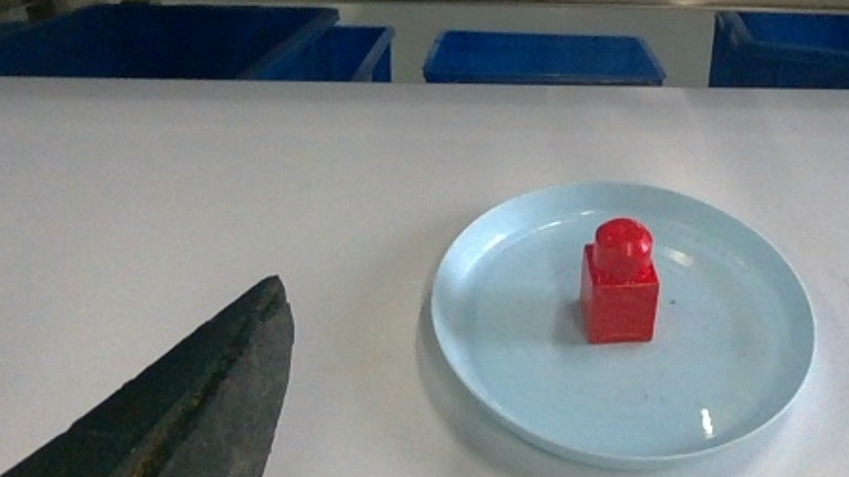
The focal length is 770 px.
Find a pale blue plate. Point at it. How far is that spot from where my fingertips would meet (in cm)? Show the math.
Where the fingertips would meet: at (604, 308), depth: about 10.1 cm
Pale blue plate: at (715, 377), depth: about 34.5 cm
Forward = object depth - fingertip depth = 34.5 - 10.1 = 24.4 cm
Right of the fingertips: about 7.2 cm
Down from the fingertips: about 8.7 cm
Straight-line distance = sqrt(forward^2 + right^2 + down^2) = sqrt(24.4^2 + 7.2^2 + 8.7^2) = 26.9 cm
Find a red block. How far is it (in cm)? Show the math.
Location: (620, 280)
Opposite edges: (621, 217), (621, 343)
Apparent size = 343 - 217 = 126 px
Actual size: about 6.1 cm
Depth = focal length * actual size / apparent size = 770 * 6.1 / 126 = 37.3 cm
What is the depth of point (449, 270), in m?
0.387
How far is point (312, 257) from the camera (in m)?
0.416
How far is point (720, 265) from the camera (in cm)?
41.0
